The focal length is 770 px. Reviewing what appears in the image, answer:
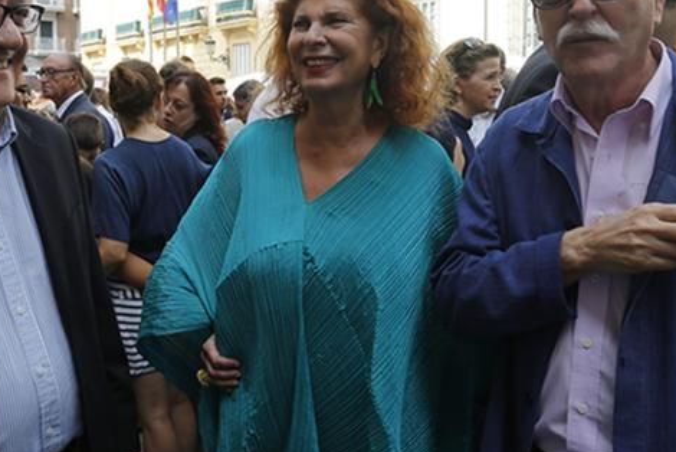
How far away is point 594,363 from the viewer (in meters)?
1.63

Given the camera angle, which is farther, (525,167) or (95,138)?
(95,138)

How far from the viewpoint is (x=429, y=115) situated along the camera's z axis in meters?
2.22

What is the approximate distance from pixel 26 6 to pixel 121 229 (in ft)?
5.64

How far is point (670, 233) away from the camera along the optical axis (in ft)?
4.70

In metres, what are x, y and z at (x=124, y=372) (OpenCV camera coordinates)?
(-0.59, 0.40, 2.08)

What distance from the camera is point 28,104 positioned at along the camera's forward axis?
7.75 meters

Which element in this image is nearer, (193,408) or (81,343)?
(81,343)

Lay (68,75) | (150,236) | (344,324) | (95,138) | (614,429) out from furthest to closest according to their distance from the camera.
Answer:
1. (68,75)
2. (95,138)
3. (150,236)
4. (344,324)
5. (614,429)

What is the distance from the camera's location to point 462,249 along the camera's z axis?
1792mm

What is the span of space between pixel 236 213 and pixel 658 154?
1086 mm

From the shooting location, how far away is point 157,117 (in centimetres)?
380

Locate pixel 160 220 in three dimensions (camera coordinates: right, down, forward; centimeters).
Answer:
(-83, -3, 348)

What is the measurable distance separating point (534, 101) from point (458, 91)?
2.52 metres

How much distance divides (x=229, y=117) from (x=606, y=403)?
1027cm

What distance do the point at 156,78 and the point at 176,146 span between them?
14.4 inches

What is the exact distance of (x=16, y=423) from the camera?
65.4 inches

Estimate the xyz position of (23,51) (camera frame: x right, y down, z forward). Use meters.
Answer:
(-0.76, -0.42, 1.78)

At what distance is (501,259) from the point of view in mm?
1654

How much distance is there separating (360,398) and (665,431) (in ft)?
2.22

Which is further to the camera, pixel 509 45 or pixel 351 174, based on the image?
pixel 509 45

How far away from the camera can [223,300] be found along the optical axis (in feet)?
6.73

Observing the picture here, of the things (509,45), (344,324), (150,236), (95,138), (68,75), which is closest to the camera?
(344,324)
